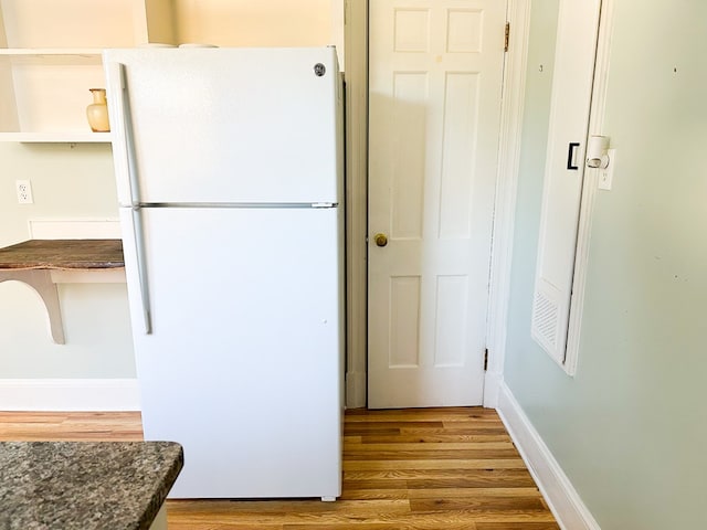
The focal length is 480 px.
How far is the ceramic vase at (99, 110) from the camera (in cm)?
211.2
